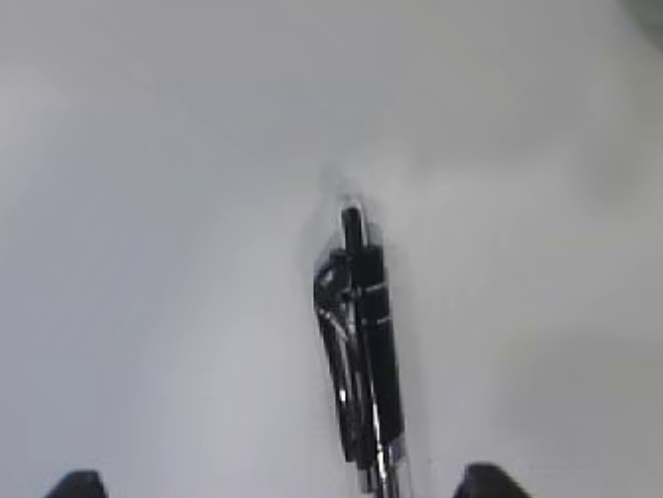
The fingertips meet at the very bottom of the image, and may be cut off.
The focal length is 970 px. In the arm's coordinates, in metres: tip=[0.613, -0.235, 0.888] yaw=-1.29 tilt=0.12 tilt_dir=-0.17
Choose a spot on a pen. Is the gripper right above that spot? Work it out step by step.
Pen: pixel (350, 284)
Where the gripper would land: (244, 273)
Gap right in the image ≈ 0.022 m
Gap up in the image ≈ -0.001 m
Image right, in the arm's axes = (cos(yaw), sin(yaw)) = (cos(-1.29), sin(-1.29)) = (0.277, -0.961)
Image up, in the arm's axes = (-sin(yaw), cos(yaw)) = (0.961, 0.277)
Move = gap right · image right + gap up · image up = 0.022 · (0.277, -0.961) + (-0.001) · (0.961, 0.277) = (0.005, -0.021) m
Target = tip + move = (0.613, -0.235) + (0.005, -0.021) = (0.618, -0.256) m
Length of the move = √(0.005² + (-0.021)²) = 0.022 m
Lined up (within 0.02 m)? 0.022 ≥ 0.02, so no
